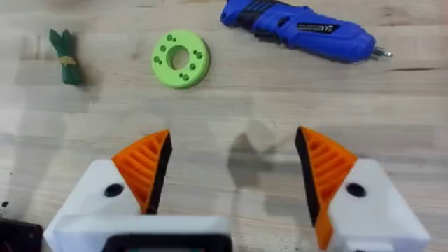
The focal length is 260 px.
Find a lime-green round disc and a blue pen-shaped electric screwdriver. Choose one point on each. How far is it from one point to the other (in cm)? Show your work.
Lime-green round disc: at (183, 78), depth ≈ 38.5 cm
Blue pen-shaped electric screwdriver: at (285, 24), depth ≈ 33.0 cm
Gap in the image plane ≈ 15.3 cm
Depth gap = 38.5 − 33.0 = 5.5 cm
Straight-line distance = √(gap in the image plane² + depth gap²) = √(15.3² + 5.5²) = 16.3 cm
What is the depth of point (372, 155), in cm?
33.4
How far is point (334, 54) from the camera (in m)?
0.325
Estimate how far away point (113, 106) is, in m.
0.426
